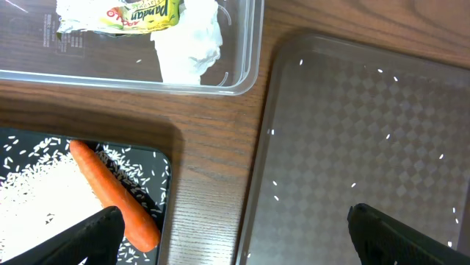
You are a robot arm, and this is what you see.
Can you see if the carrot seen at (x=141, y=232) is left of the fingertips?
yep
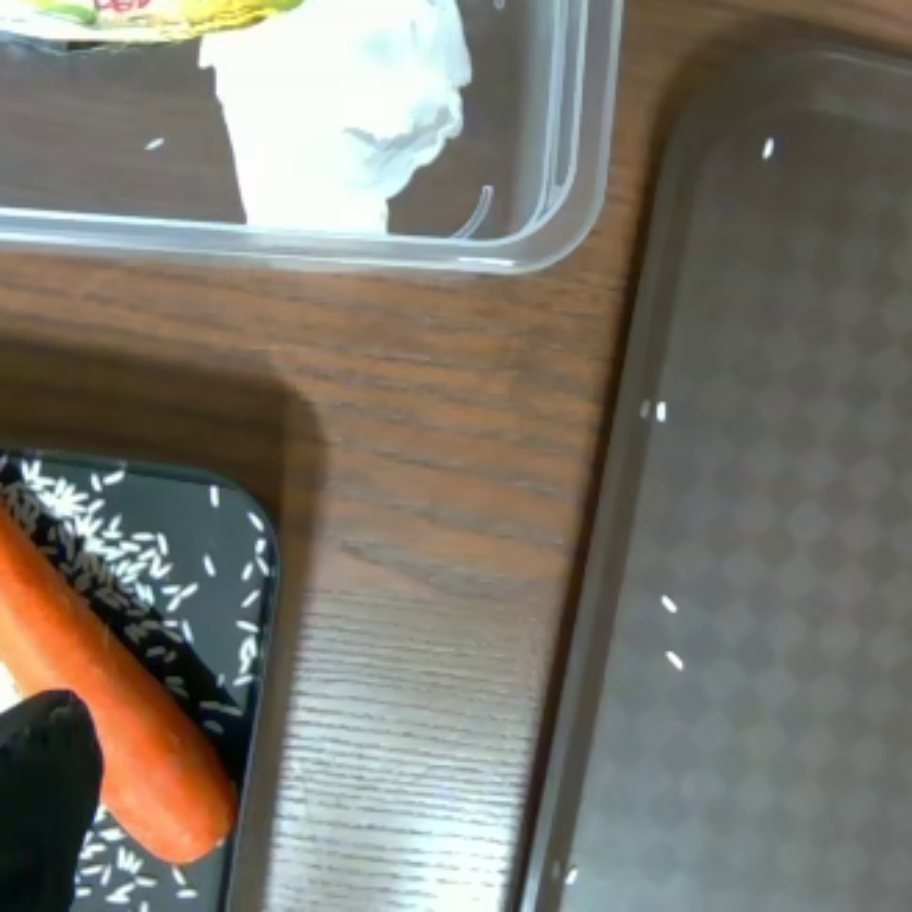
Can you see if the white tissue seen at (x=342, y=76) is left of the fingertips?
yep
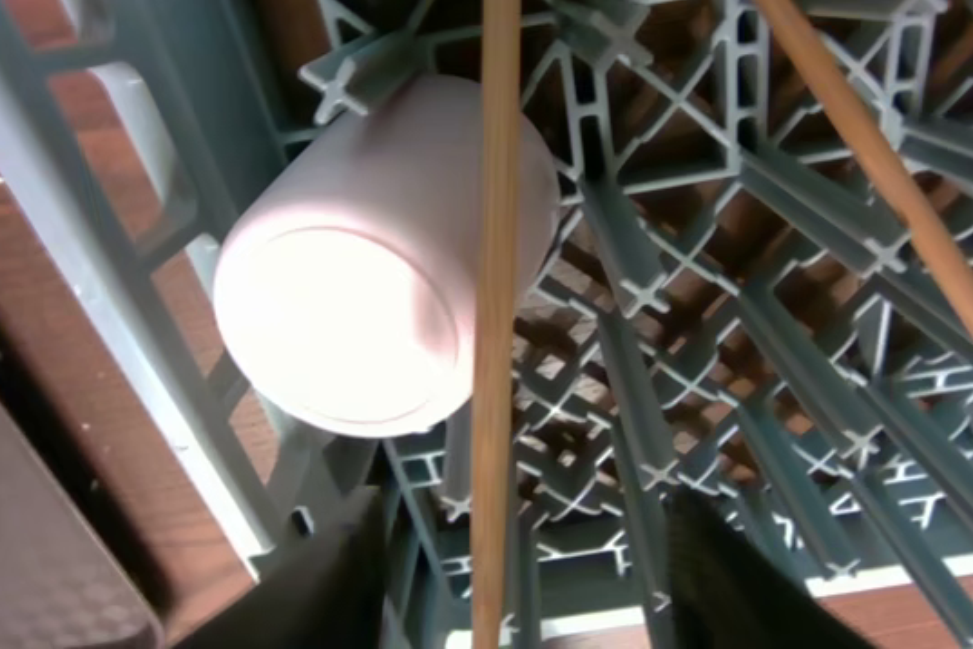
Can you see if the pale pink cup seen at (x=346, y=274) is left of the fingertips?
yep
